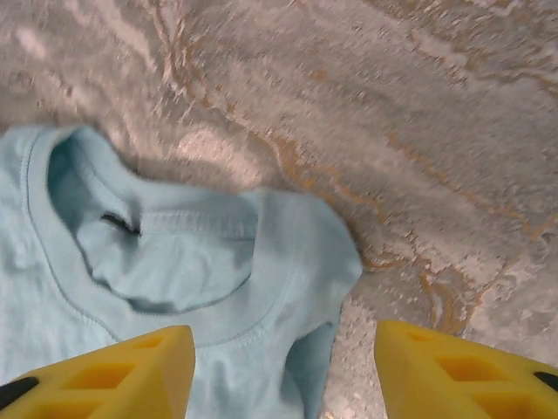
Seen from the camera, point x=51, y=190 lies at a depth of 19.4 cm.
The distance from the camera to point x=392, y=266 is 15.4 cm.
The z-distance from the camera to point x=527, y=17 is 14.1 cm.
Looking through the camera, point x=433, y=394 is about 6.1 cm away.
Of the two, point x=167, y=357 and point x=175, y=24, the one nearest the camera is point x=167, y=357.
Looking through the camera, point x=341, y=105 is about 16.3 cm away.
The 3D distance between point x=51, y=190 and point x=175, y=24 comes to 11.8 cm.
